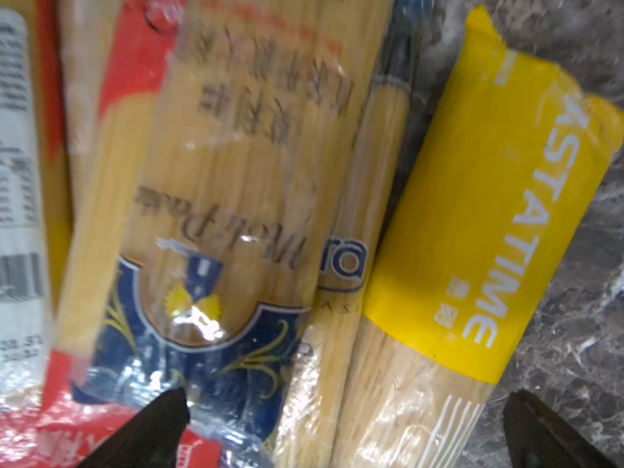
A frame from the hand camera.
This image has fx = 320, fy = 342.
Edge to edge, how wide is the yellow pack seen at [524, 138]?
around 7.9 cm

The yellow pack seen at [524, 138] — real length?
around 13.7 cm

